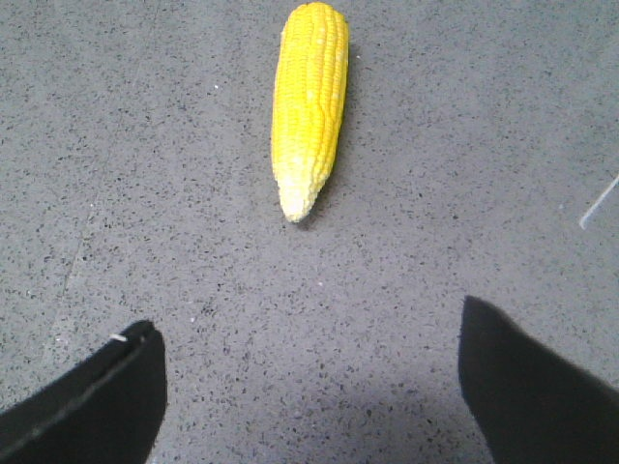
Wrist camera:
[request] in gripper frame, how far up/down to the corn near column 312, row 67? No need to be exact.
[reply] Move 0.05 m up.
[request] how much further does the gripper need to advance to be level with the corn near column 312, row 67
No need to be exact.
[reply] Close to 0.24 m.
